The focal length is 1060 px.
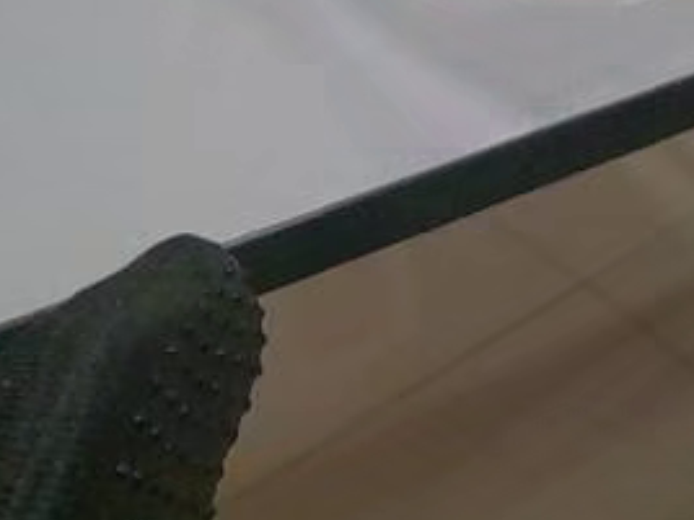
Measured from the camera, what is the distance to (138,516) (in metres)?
0.074

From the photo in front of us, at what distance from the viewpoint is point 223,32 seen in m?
0.271

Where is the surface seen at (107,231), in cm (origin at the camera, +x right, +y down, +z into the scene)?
(-4.6, -0.6, 21.4)

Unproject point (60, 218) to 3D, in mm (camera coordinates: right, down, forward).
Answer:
(-56, -9, 219)

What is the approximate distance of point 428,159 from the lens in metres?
0.217

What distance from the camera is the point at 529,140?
0.723 ft

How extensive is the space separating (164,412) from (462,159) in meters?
0.144

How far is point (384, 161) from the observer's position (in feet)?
0.716

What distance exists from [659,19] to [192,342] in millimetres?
195

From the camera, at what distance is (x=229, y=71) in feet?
0.840

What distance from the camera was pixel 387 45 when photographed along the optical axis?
0.254 m

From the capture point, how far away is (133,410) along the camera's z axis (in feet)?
0.248

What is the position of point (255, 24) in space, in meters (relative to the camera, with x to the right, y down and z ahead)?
(-0.023, -0.060, 0.271)

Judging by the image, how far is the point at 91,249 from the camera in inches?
8.26

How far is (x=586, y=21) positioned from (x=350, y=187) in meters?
0.081
